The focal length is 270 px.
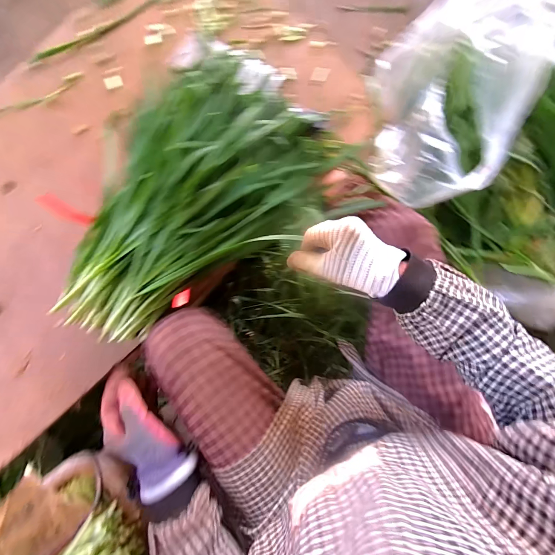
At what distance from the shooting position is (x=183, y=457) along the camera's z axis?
352mm

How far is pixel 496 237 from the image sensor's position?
0.504 metres

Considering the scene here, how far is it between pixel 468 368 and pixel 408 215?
246 mm

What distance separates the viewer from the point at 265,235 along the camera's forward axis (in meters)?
0.409

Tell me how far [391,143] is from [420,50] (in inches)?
6.15

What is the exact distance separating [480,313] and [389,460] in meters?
0.164

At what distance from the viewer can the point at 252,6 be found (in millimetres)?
434

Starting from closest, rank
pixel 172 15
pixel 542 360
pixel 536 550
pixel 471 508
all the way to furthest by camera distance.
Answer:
pixel 536 550 < pixel 471 508 < pixel 542 360 < pixel 172 15

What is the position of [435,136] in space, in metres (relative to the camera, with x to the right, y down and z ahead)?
(0.223, -0.199, 0.381)

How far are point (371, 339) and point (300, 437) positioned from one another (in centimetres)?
19.0

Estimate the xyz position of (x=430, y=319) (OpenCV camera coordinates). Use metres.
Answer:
(0.152, 0.041, 0.268)

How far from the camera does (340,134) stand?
0.396m

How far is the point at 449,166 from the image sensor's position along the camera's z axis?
38.1 cm

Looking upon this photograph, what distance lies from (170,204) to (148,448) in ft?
0.988

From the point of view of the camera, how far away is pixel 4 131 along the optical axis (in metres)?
0.461

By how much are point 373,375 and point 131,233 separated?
0.429m

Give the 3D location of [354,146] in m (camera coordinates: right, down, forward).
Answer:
(0.114, -0.194, 0.399)

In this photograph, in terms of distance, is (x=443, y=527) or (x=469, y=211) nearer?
(x=443, y=527)

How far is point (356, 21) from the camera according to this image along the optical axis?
2.742ft

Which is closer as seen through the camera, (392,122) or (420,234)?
(420,234)

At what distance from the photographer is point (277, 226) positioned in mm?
408

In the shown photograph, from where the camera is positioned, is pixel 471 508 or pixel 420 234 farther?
pixel 420 234

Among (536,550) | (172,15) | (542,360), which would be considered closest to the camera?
(536,550)
